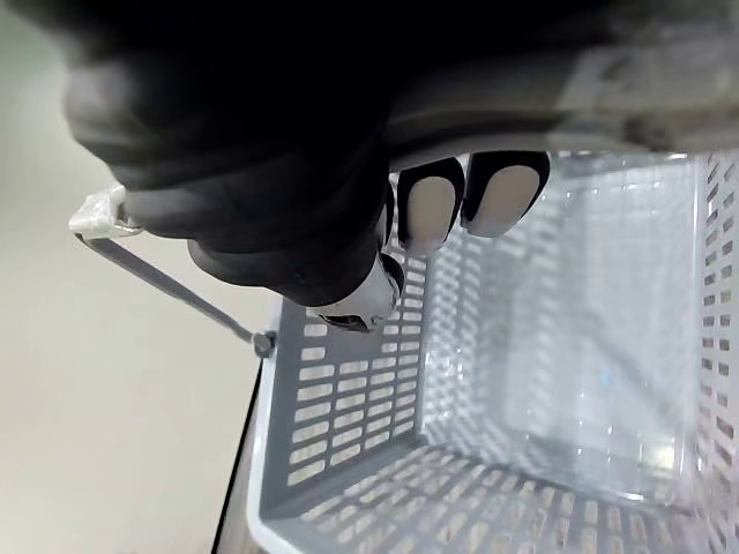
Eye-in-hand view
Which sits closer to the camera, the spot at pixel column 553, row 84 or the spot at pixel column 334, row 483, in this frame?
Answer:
spot at pixel column 553, row 84
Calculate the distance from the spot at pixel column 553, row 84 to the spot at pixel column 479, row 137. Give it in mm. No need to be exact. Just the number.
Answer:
15
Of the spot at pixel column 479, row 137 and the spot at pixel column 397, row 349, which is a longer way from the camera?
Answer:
spot at pixel column 397, row 349
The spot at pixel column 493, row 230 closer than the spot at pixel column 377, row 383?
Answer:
Yes.
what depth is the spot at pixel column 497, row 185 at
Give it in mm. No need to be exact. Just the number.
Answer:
91
